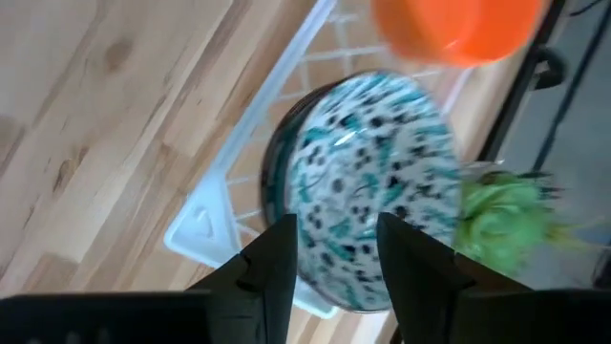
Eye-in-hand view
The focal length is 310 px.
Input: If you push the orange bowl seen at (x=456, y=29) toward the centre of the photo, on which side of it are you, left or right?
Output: right
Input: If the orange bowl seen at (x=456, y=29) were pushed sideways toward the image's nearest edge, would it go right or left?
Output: right
